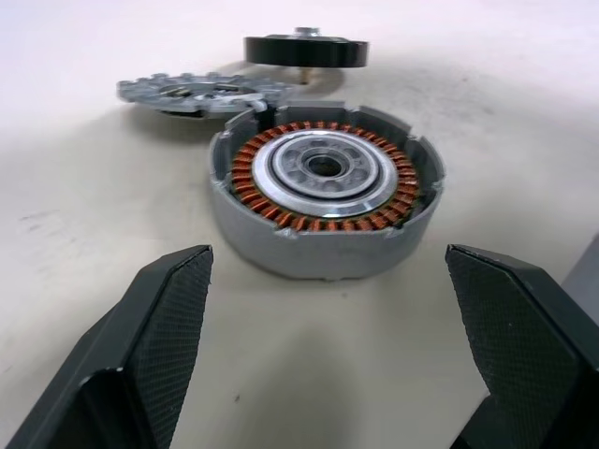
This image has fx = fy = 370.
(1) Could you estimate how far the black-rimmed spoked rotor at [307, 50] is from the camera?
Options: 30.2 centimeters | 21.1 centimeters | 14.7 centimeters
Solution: 21.1 centimeters
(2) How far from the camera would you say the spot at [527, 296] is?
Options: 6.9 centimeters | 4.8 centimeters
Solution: 6.9 centimeters
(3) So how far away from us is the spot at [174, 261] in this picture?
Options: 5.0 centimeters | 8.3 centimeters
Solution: 8.3 centimeters
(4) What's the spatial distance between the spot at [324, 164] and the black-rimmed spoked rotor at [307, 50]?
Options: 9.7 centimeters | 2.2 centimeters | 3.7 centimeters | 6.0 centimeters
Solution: 9.7 centimeters
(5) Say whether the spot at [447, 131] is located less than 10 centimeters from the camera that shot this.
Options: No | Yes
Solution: No
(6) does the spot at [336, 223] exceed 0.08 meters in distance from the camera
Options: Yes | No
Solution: Yes
